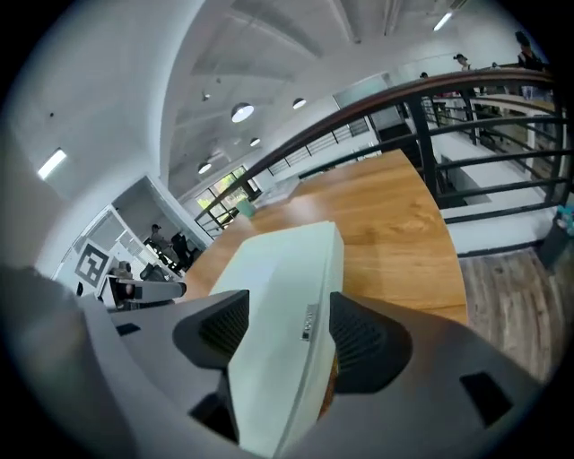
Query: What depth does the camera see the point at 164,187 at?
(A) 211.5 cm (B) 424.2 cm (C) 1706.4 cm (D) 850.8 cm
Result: A
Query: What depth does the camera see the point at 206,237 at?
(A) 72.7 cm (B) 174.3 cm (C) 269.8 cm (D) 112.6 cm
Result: C
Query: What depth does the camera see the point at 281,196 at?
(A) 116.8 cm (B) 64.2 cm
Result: B
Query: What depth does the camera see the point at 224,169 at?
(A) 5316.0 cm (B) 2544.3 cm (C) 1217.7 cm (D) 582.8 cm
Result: D
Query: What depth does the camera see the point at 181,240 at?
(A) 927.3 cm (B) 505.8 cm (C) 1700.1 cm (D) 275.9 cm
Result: D
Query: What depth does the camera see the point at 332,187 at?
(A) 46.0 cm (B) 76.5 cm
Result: A
